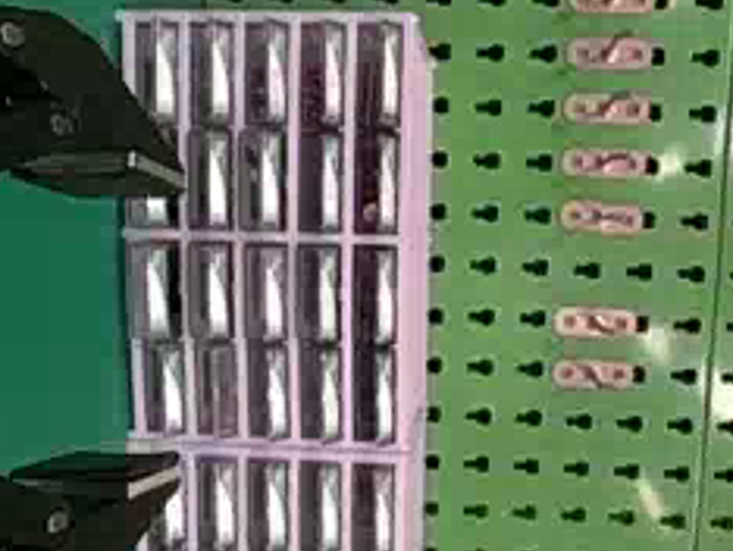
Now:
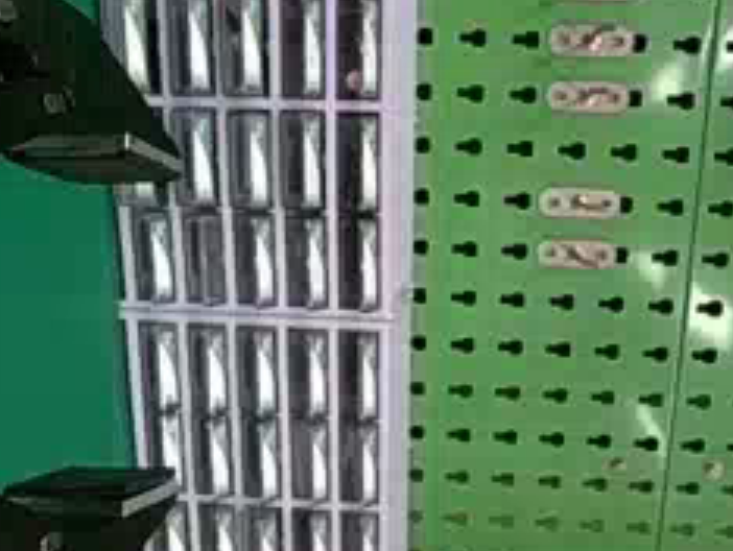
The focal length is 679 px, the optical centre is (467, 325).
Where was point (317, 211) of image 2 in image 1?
[333, 343]
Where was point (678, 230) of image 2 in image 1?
[695, 348]
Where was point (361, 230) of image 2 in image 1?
[377, 362]
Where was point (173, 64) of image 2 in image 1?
[192, 199]
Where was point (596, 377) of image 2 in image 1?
[616, 497]
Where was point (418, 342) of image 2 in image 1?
[432, 461]
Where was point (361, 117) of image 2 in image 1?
[378, 250]
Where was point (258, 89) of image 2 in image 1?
[275, 223]
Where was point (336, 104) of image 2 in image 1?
[353, 238]
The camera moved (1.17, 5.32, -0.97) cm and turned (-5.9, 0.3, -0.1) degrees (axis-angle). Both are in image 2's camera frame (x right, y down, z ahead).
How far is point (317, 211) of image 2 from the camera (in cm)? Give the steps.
Same point in image 1: (333, 343)
Lens distortion: small
With the camera's turn undone = (333, 343) rotated by (5.9, -0.3, 0.1) degrees = (329, 273)
Shift in y = 273 - 211 = 62 px
Pixels from centre = 273 - 325 = -52 px
Depth = (focal length × move down - pixels from centre × move ahead) / shift = (679 × 5.32 - (-52) × (-0.97)) / 62 = (3612.28 - 50.44) / 62 = 3561.84 / 62 = 57.4 cm
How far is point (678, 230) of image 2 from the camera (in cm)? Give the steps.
Same point in image 1: (695, 348)
Lens distortion: small
With the camera's turn undone = (695, 348) rotated by (5.9, -0.3, 0.1) degrees = (691, 278)
Shift in y = 278 - 230 = 48 px
Pixels from centre = 278 - 325 = -47 px
Depth = (focal length × move down - pixels from centre × move ahead) / shift = (679 × 5.32 - (-47) × (-0.97)) / 48 = (3612.28 - 45.59) / 48 = 3566.69 / 48 = 74.3 cm
